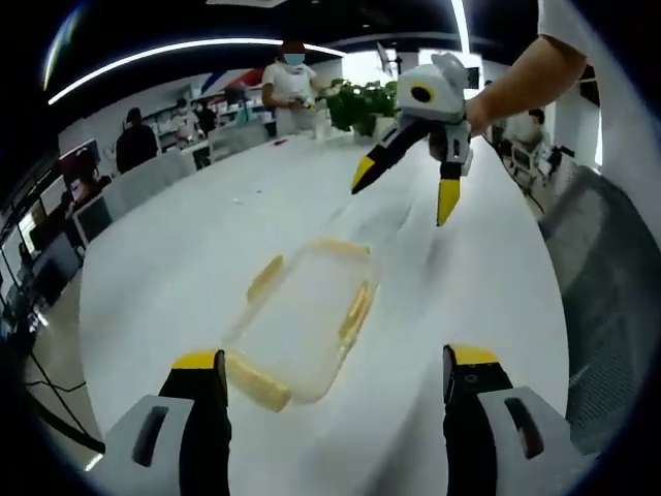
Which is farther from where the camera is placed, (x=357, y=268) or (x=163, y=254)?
(x=163, y=254)

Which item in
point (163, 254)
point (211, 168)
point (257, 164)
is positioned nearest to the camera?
point (163, 254)

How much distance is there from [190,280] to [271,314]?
0.470ft

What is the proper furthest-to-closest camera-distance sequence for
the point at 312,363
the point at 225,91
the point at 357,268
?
the point at 225,91 > the point at 357,268 > the point at 312,363

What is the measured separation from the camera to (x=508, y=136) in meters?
2.106

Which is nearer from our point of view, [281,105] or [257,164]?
[257,164]

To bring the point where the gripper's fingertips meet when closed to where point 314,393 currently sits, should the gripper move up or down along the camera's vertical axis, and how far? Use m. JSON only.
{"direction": "down", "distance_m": 0.060}

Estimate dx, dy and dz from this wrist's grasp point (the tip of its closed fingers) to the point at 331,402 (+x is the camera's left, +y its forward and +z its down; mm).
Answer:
(1, 9, 63)

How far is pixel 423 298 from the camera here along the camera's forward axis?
20.4 centimetres

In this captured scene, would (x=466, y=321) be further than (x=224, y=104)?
No

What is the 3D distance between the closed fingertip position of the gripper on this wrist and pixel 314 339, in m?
0.064

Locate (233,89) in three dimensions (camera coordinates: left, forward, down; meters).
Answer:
(1.909, 2.962, -2.978)

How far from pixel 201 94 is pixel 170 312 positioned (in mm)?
5609

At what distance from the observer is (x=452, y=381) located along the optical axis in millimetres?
68

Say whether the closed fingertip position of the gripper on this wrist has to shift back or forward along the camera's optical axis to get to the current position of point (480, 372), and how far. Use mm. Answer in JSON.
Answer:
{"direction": "back", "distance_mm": 58}

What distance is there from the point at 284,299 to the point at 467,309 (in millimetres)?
188

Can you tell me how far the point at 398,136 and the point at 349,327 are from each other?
226mm

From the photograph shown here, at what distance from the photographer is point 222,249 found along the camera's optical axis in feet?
0.983

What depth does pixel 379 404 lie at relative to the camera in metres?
0.129

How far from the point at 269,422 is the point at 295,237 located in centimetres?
23.7

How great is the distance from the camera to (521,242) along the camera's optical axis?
10.03 inches

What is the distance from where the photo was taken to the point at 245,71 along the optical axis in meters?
3.675

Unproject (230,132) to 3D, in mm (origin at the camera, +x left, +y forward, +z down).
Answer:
(1243, 2114, -1369)

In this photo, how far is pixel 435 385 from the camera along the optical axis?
0.133m

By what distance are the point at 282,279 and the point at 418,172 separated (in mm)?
435

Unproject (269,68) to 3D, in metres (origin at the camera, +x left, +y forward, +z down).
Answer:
(0.531, 1.241, -1.428)

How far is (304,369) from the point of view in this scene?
0.516 feet
